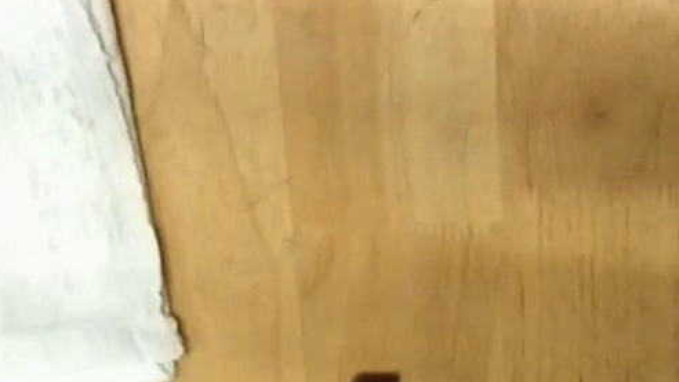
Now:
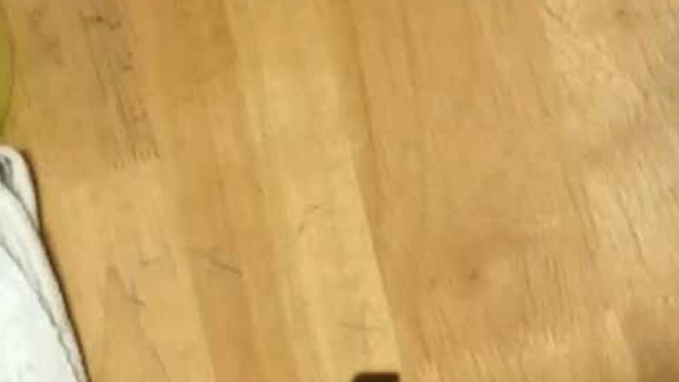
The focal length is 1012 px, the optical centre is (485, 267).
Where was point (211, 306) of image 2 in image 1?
[294, 73]
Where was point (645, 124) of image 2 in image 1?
out of view
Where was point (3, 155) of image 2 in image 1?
out of view
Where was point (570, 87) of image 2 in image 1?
out of view
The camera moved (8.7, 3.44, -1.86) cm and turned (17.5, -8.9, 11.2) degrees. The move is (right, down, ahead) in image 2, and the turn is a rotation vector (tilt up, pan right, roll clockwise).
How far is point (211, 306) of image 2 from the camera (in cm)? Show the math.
Same point in image 1: (294, 73)
Lens distortion: small
Corrected for the turn = (294, 73) rotated by (-17.5, 8.9, -11.2) degrees = (451, 409)
Shift in x = 451 - 211 = 240 px
Pixels from centre = 451 - 485 = -34 px
Depth = (focal length * move right - pixels from centre * move ahead) / shift = (1012 * 8.7 - (-34) * (-1.86)) / 240 = (8804.4 - 63.24) / 240 = 8741.16 / 240 = 36.4 cm
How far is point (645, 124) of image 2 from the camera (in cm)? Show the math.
Same point in image 1: out of view, so can't triangulate
Depth by eye: about 30.1 cm
